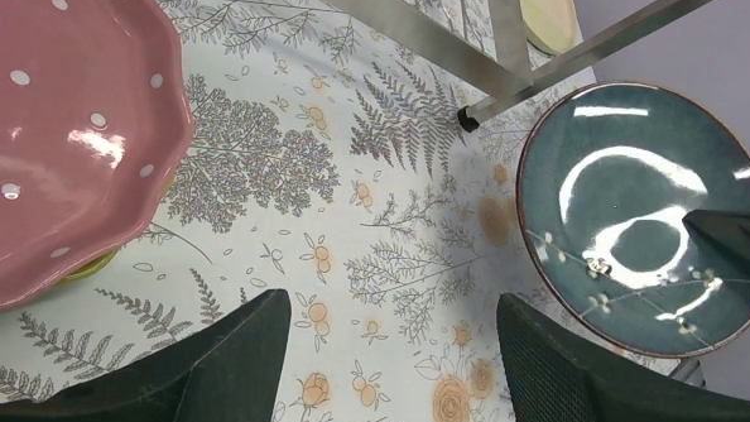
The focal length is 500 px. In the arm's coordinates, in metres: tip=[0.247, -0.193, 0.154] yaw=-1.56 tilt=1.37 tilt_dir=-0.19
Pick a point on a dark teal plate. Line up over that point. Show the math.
Dark teal plate: at (624, 157)
Going straight down, the gripper lands at: (196, 360)
Offset right in the image ≈ 0.257 m
Offset up in the image ≈ 0.174 m
Image right, in the arm's axes = (cos(yaw), sin(yaw)) = (cos(-1.56), sin(-1.56)) = (0.011, -1.000)
Image up, in the arm's axes = (-sin(yaw), cos(yaw)) = (1.000, 0.011)
Move = offset right × image right + offset up × image up = 0.257 × (0.011, -1.000) + 0.174 × (1.000, 0.011) = (0.177, -0.255) m
Target = tip + move = (0.247, -0.193) + (0.177, -0.255) = (0.424, -0.448) m
Length of the move = √(0.177² + (-0.255)²) = 0.310 m
Lined up to begin with (within 0.02 m)? 0.310 ≥ 0.02, so no
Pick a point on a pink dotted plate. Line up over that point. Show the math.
Pink dotted plate: at (96, 125)
Going straight down, the gripper lands at: (196, 360)
Offset right in the image ≈ -0.072 m
Offset up in the image ≈ 0.084 m
Image right, in the arm's axes = (cos(yaw), sin(yaw)) = (cos(-1.56), sin(-1.56)) = (0.011, -1.000)
Image up, in the arm's axes = (-sin(yaw), cos(yaw)) = (1.000, 0.011)
Move = offset right × image right + offset up × image up = -0.072 × (0.011, -1.000) + 0.084 × (1.000, 0.011) = (0.083, 0.073) m
Target = tip + move = (0.247, -0.193) + (0.083, 0.073) = (0.330, -0.120) m
Length of the move = √(0.083² + 0.073²) = 0.111 m
Lined up to begin with (within 0.02 m)? 0.111 ≥ 0.02, so no
